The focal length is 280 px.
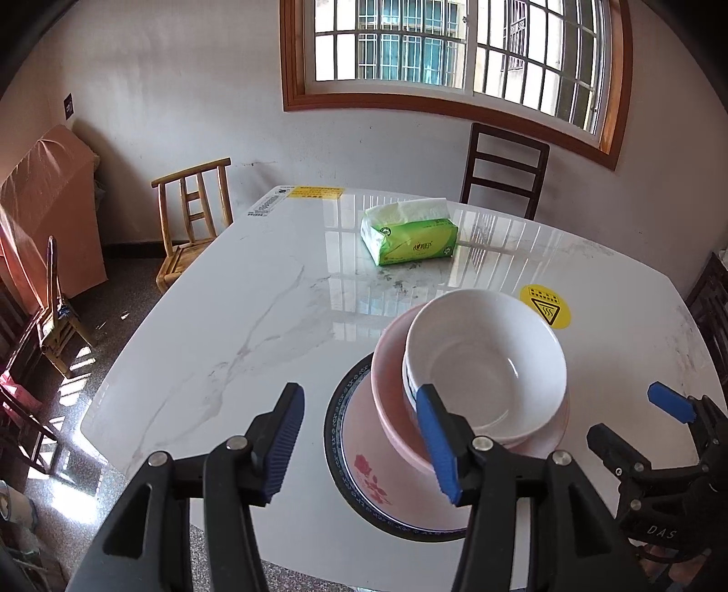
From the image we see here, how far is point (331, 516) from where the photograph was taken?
0.19 meters

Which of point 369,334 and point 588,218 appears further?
point 588,218

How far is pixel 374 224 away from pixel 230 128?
3.781 ft

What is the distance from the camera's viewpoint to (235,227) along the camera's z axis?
0.53 meters

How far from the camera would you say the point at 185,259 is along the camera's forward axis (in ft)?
3.54

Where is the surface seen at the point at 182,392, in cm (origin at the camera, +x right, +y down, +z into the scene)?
(-20.5, 9.1, 26.9)

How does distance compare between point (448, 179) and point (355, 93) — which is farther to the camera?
point (448, 179)

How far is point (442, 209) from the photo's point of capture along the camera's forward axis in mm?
406

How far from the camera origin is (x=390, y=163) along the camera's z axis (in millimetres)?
1056

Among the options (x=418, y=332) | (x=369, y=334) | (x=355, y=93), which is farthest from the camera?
(x=355, y=93)

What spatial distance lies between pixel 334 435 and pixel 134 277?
6.817 ft

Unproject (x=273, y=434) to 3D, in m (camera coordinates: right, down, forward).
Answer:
(-0.028, 0.039, 0.082)

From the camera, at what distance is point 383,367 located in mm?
179

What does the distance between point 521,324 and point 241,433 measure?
10.69 inches

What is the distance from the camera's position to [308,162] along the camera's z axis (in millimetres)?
1109

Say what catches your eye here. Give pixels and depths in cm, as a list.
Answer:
- green tissue pack (410, 237): 39.5 cm
- floral plate (378, 478): 19.8 cm
- white bowl (487, 364): 19.7 cm
- pink bowl (391, 387): 17.0 cm
- white marble table (228, 319): 34.8 cm
- dark chair (501, 169): 96.6 cm

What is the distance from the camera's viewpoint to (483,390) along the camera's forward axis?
0.607 ft

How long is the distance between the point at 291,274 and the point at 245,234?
0.591 feet
